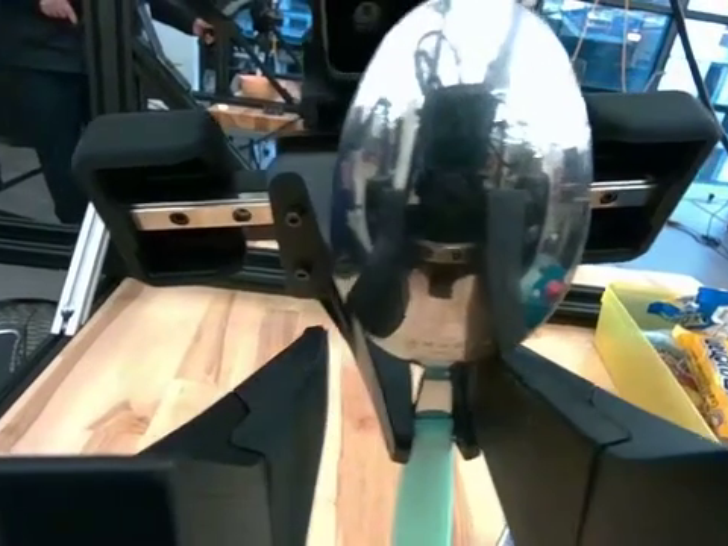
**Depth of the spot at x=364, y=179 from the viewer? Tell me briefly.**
7.7 cm, roughly.

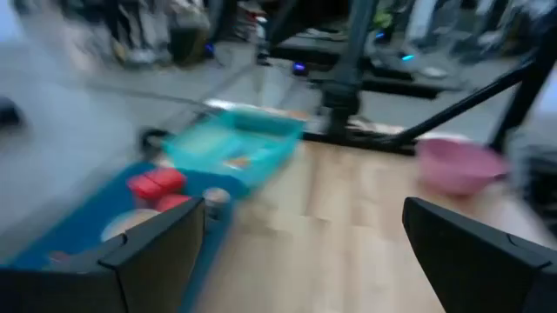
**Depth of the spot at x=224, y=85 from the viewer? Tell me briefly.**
403.2 cm, roughly.

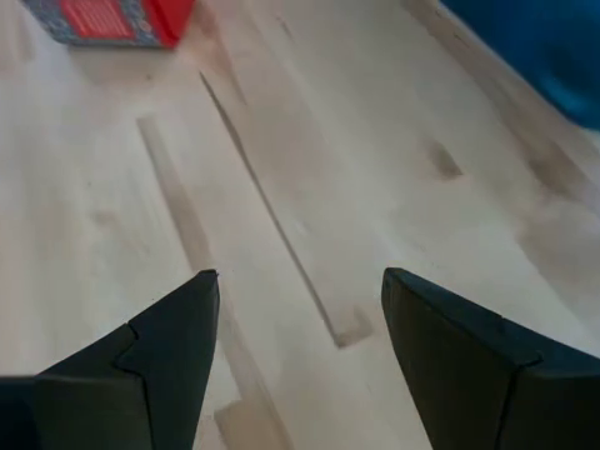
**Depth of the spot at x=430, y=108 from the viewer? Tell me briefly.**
20.6 cm, roughly.

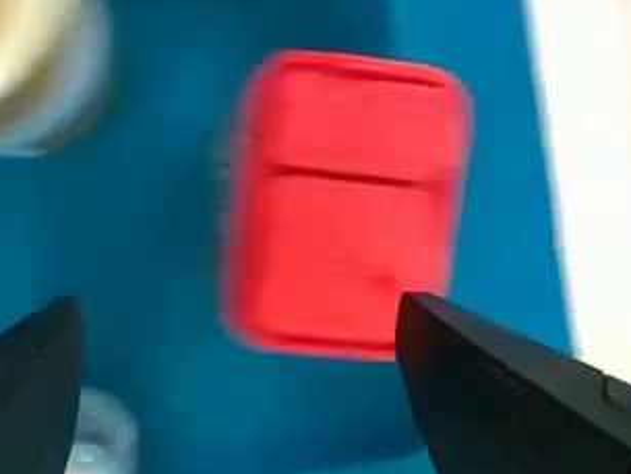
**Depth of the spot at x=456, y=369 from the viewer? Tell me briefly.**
9.3 cm, roughly.

